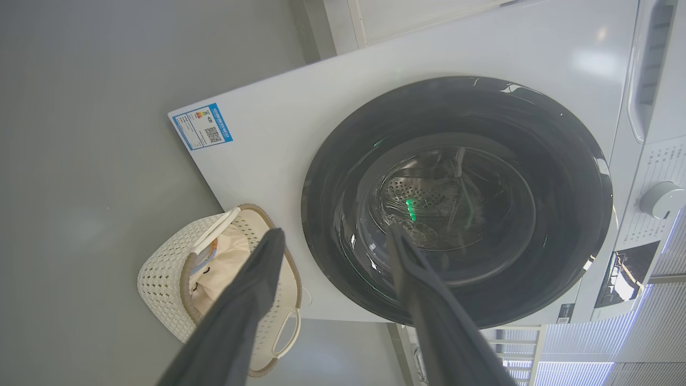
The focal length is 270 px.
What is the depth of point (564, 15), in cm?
28.3
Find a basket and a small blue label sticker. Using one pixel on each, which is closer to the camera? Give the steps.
Basket: at (165, 269), depth ≈ 34.7 cm
Small blue label sticker: at (201, 125), depth ≈ 44.5 cm
Comparison: 34.7 < 44.5
Closer: basket
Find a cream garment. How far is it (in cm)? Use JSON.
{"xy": [215, 275], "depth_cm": 42.6}
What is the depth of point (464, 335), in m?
0.066
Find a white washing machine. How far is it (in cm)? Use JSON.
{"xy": [456, 133], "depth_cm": 36.8}
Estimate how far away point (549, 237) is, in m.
0.411
